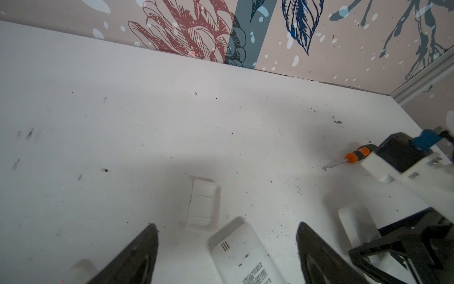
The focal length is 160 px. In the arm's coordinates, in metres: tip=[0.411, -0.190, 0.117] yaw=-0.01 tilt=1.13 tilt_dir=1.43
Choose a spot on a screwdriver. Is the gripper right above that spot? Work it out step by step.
Screwdriver: at (358, 153)
Going straight down, the gripper lands at: (198, 248)
Gap right in the picture ≈ 0.294 m
Gap up in the picture ≈ 0.147 m
Picture right, in the arm's axes = (cos(yaw), sin(yaw)) = (cos(-0.01), sin(-0.01)) = (1.000, -0.010)
Picture up, in the arm's axes = (-sin(yaw), cos(yaw)) = (0.010, 1.000)
Move = gap right × picture right + gap up × picture up = 0.294 × (1.000, -0.010) + 0.147 × (0.010, 1.000) = (0.295, 0.144) m
Target = tip + move = (0.411, -0.190) + (0.295, 0.144) = (0.706, -0.046) m
Length of the move = √(0.295² + 0.144²) = 0.328 m
Lined up (within 0.02 m)? 0.328 ≥ 0.02, so no
